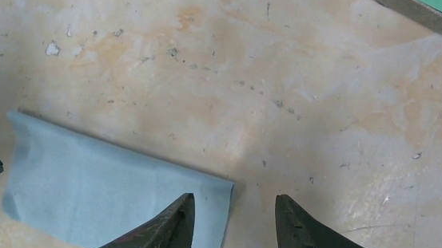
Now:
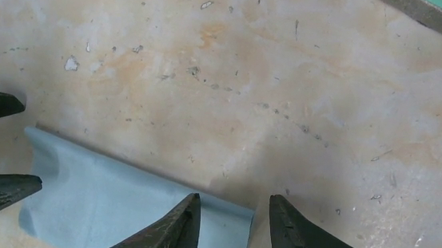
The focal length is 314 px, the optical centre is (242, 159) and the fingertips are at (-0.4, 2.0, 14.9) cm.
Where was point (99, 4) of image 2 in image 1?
out of view
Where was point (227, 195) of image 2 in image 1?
[208, 169]
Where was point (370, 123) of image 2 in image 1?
[338, 95]
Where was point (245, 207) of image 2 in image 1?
[225, 179]
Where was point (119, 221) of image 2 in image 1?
[104, 200]
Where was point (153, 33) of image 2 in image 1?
[133, 17]
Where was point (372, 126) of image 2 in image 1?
[339, 98]
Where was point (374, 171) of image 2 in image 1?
[343, 140]
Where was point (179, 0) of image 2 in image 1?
out of view
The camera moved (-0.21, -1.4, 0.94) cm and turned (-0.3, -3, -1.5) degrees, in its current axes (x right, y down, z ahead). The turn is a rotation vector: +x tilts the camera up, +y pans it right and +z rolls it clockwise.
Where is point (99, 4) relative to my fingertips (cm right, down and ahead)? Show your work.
In image 1: out of view, so can't triangulate
Depth by eye ≈ 16.7 cm
Right of the camera ≈ -7.7 cm
Down from the camera ≈ -8.4 cm
Offset = (right, down, depth) - fingertips = (-7.7, -8.4, 16.7) - (-0.4, 2.0, 14.9) = (-7.3, -10.4, 1.8) cm
Between the fingers? no
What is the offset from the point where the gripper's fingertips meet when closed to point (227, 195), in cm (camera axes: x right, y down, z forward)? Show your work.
In image 1: (208, 169)
Lens distortion: small
Without the rotation = (208, 169) rotated by (0.3, 3, 1.5) degrees = (224, 167)
Shift in y = 167 - 195 = -28 px
Pixels from centre = 167 - 159 = 8 px
Depth = (focal length * move down - pixels from centre * move ahead) / shift = (314 * (-1.4) - 8 * 0.94) / (-28) = (-439.6 - 7.52) / (-28) = -447.12 / (-28) = 16.0 cm
Right of the camera = (x - centre x) * depth / focal length = (227 - 242) * 16.0 / 314 = -0.8 cm
Down from the camera = (y - centre y) * depth / focal length = (195 - 159) * 16.0 / 314 = 1.8 cm
Offset = (right, down, depth) - fingertips = (-0.8, 1.8, 16.0) - (-0.4, 2.0, 14.9) = (-0.4, -0.2, 1.1) cm
Between the fingers? maybe
